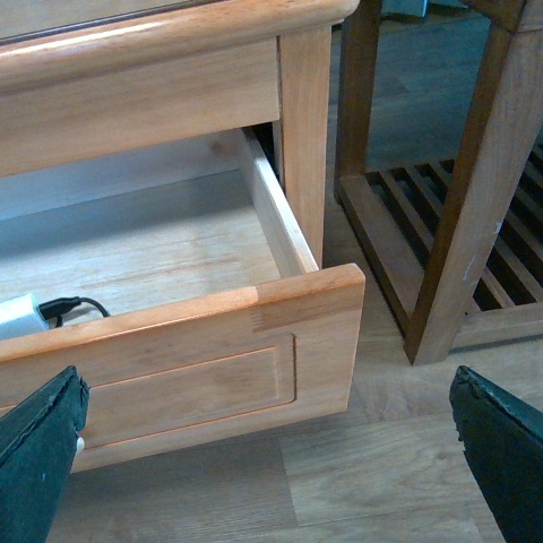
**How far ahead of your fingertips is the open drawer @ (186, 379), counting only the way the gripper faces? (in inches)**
That'd be 4.8 in.

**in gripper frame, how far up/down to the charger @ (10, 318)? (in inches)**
The TCP, moving up or down in gripper coordinates to center on the charger @ (10, 318), needs to go 5.2 in down.

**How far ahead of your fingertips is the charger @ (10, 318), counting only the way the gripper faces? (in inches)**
That'd be 8.3 in.

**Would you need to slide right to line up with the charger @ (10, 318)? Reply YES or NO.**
NO.

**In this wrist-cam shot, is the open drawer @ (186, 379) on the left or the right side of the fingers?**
I'm going with left.

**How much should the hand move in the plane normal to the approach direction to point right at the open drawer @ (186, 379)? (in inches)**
Go 1.1 in to the left and 4.4 in down.

